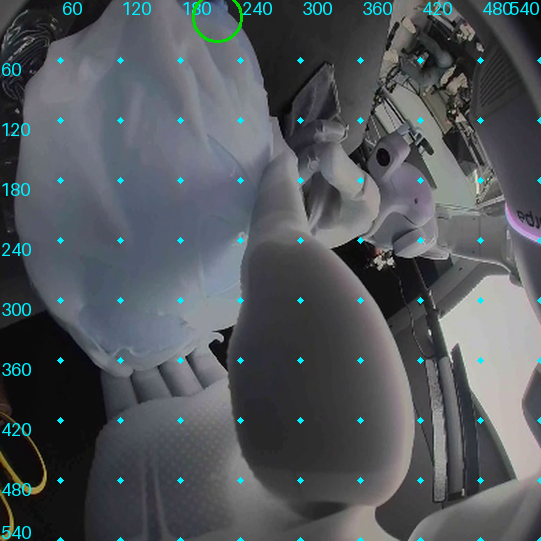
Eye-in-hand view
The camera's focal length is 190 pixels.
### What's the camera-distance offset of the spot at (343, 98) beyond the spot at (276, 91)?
9.4 cm

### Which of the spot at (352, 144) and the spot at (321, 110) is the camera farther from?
the spot at (352, 144)

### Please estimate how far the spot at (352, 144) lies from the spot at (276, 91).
43.6 cm

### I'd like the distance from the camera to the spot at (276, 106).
22.8 cm

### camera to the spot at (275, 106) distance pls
22.6 cm

